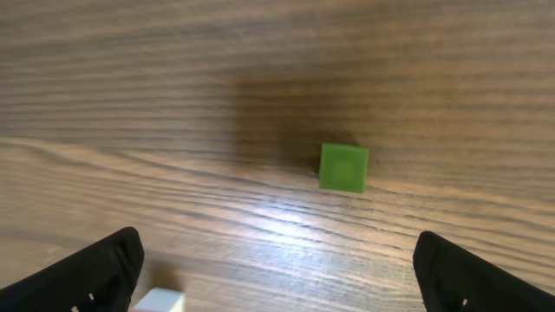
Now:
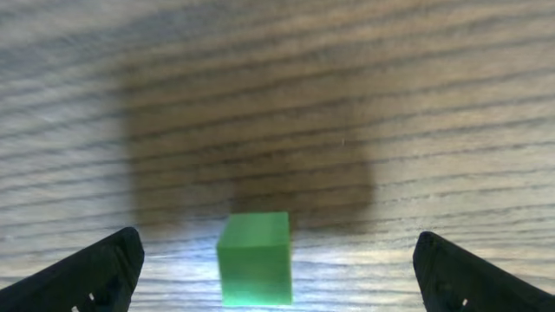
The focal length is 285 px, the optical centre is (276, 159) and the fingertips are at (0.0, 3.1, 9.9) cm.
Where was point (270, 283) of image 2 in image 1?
[350, 177]
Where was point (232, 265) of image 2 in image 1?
[330, 159]
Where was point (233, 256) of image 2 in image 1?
[331, 153]
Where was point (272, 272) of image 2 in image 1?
[353, 168]
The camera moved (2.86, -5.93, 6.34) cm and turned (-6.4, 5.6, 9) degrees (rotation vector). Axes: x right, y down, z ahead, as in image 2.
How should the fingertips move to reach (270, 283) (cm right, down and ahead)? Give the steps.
In image 1: (350, 177)
Lens distortion: small
Corrected for the turn = (350, 177) rotated by (6.4, -5.6, -9) degrees = (320, 136)
Parallax in y = 136 − 283 = -147 px
Pixels from centre = 136 − 159 = -23 px
Depth = (focal length × move down − pixels from centre × move ahead) ÷ parallax = (285 × (-5.93) − (-23) × 6.34) ÷ (-147) = (-1690.05 − (-145.82)) ÷ (-147) = -1544.23 ÷ (-147) = 10.5 cm
Right of the camera = (x − centre x) × depth ÷ focal length = (270 − 276) × 10.5 ÷ 285 = -0.2 cm
Down from the camera = (y − centre y) × depth ÷ focal length = (283 − 159) × 10.5 ÷ 285 = 4.6 cm
Offset = (right, down, depth) − fingertips = (-0.2, 4.6, 10.5) − (0.0, 3.1, 9.9) = (-0.2, 1.5, 0.6) cm
Between the fingers? maybe
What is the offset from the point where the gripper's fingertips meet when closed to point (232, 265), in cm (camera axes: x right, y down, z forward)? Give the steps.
In image 1: (330, 159)
Lens distortion: small
Corrected for the turn = (330, 159) rotated by (6.4, -5.6, -9) degrees = (299, 121)
Parallax in y = 121 − 265 = -144 px
Pixels from centre = 121 − 159 = -38 px
Depth = (focal length × move down − pixels from centre × move ahead) ÷ parallax = (285 × (-5.93) − (-38) × 6.34) ÷ (-144) = (-1690.05 − (-240.92)) ÷ (-144) = -1449.13 ÷ (-144) = 10.1 cm
Right of the camera = (x − centre x) × depth ÷ focal length = (232 − 276) × 10.1 ÷ 285 = -1.6 cm
Down from the camera = (y − centre y) × depth ÷ focal length = (265 − 159) × 10.1 ÷ 285 = 3.8 cm
Offset = (right, down, depth) − fingertips = (-1.6, 3.8, 10.1) − (0.0, 3.1, 9.9) = (-1.6, 0.7, 0.2) cm
Between the fingers? yes
